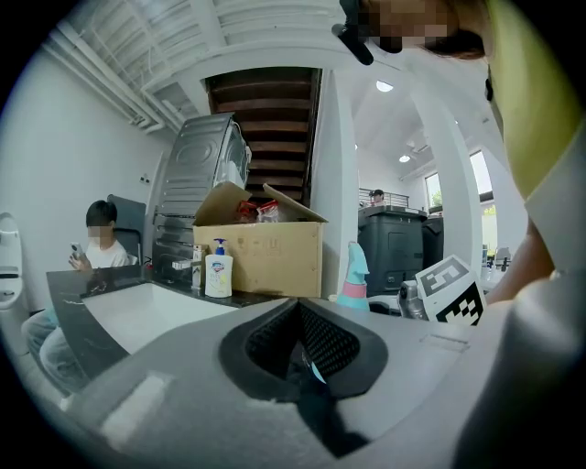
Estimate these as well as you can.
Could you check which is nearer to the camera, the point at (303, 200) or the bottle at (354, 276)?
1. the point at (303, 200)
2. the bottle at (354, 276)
2
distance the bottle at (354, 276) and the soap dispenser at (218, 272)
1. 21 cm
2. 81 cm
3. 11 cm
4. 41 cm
4
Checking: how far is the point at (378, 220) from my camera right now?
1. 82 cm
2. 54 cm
1
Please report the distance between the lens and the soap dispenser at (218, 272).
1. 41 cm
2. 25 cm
1
